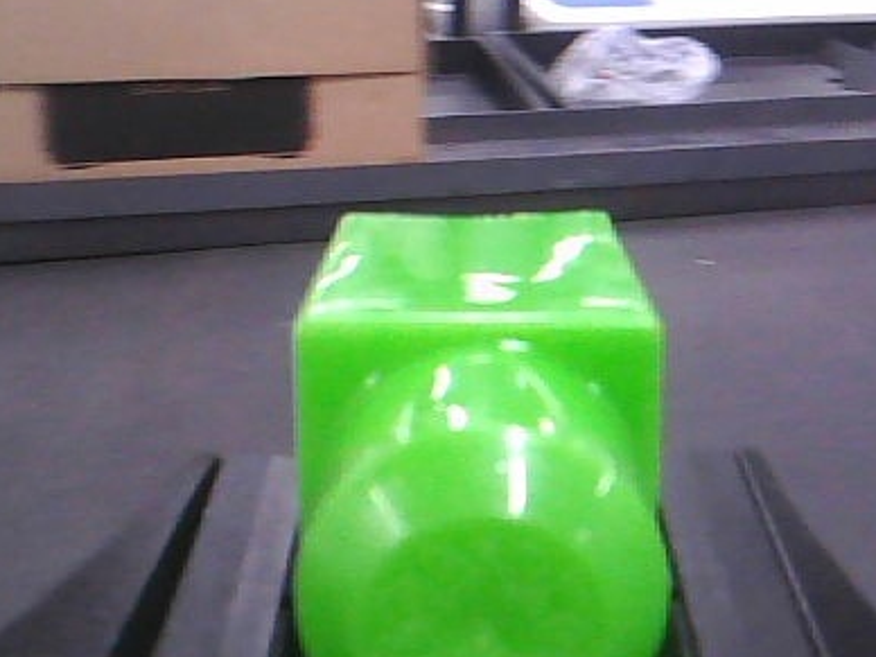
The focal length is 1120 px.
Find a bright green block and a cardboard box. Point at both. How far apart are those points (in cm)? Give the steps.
Bright green block: at (486, 570), depth ≈ 8.7 cm
Cardboard box: at (59, 57), depth ≈ 96.1 cm
Offset across the image ≈ 37.5 cm
Depth offset = 96.1 − 8.7 = 87.4 cm
Straight-line distance = √(offset across the image² + depth offset²) = √(37.5² + 87.4²) = 95.1 cm
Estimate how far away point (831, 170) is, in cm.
114.0
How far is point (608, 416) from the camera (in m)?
0.10
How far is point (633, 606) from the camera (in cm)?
8.8
